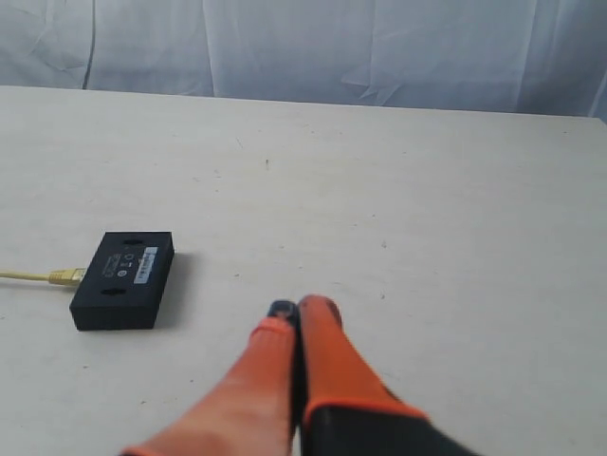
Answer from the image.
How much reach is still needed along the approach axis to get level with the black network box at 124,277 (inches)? In the gripper's forward direction, the gap from the tips to the black network box at 124,277 measures 7.8 in.
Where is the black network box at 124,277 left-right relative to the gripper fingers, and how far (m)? Taken left-right from the claw, the black network box at 124,277 is located 0.124 m left.
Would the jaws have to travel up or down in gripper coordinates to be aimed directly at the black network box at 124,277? In the gripper frame, the vertical direction toward the black network box at 124,277 is down.
